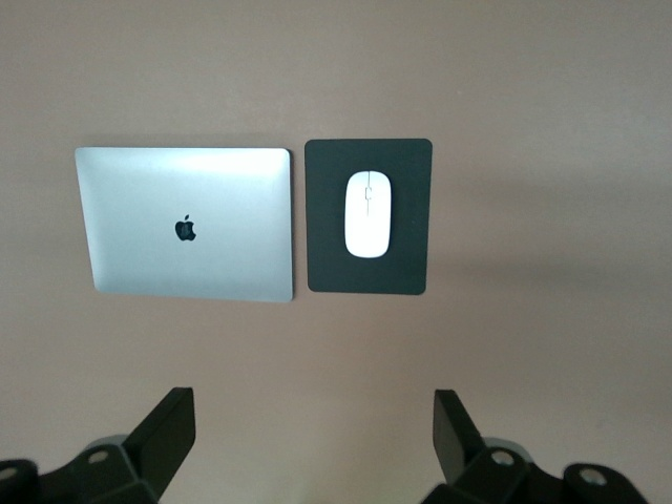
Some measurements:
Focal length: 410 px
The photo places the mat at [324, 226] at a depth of 21.7 inches.
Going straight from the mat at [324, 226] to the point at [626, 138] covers 15.2 inches.
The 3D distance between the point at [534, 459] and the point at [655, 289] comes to 11.8 inches.
